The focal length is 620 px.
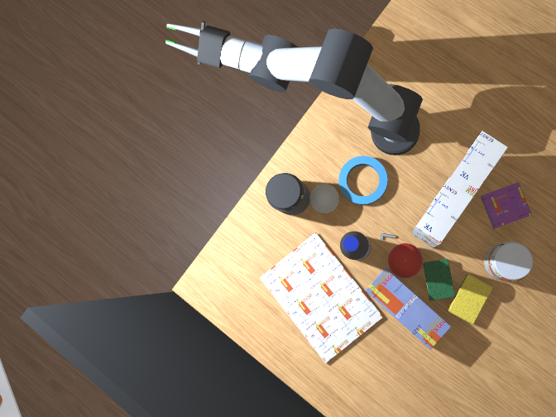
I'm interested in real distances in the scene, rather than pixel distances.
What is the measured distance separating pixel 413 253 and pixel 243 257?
401mm

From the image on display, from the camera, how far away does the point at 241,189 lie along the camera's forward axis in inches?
96.64

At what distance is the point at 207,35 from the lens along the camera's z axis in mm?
1314

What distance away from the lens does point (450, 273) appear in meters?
1.363

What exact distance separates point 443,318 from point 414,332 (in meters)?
0.083

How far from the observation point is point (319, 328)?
1.420 m

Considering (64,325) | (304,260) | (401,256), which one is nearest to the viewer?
(64,325)

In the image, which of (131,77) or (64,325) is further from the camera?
(131,77)

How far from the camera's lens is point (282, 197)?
1341 mm

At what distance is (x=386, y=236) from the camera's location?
141.5cm

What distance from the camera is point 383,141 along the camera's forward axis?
1408 mm

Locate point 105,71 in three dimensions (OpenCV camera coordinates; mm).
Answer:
(-712, -566, 2610)

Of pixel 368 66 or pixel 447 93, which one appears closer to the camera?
pixel 368 66

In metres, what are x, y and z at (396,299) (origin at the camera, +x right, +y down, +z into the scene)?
(0.258, 0.197, 1.337)

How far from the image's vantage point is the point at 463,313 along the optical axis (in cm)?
135.0

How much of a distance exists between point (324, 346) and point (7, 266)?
1707 millimetres

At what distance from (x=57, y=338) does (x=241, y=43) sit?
27.79 inches
